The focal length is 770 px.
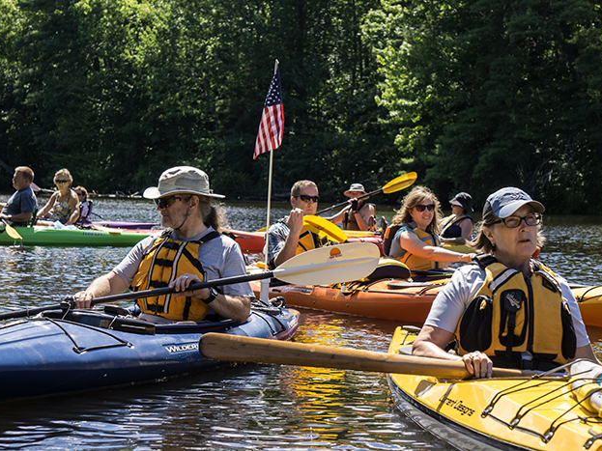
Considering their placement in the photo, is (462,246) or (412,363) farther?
(462,246)

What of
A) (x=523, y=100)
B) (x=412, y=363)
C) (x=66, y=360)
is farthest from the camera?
(x=523, y=100)

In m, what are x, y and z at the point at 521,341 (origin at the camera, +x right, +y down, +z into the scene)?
(0.99, 0.52, 3.46)

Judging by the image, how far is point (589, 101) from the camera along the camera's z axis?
975 inches

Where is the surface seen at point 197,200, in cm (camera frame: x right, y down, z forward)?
(-61, -15, 461)

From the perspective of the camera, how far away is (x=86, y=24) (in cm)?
3974

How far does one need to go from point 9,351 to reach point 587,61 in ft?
76.8

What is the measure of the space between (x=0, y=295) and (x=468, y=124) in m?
20.9

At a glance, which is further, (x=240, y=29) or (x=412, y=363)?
(x=240, y=29)

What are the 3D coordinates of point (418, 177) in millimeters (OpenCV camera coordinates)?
(4550, -1865, 29792)

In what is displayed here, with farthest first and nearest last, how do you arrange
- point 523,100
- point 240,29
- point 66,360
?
point 240,29
point 523,100
point 66,360

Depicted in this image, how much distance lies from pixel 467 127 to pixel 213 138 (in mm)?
15400

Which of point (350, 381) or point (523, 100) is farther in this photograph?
point (523, 100)

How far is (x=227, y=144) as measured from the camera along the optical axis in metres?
36.4

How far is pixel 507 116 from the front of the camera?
25926mm

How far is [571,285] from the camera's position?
799cm

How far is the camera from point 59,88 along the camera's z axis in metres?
39.9

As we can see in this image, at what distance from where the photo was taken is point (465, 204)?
30.5ft

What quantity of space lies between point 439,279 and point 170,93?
3215 centimetres

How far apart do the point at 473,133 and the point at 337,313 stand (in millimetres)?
19884

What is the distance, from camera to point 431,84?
90.3 ft

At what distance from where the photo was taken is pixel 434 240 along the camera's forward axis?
7266 millimetres

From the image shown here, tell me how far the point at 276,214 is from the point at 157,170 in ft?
51.9
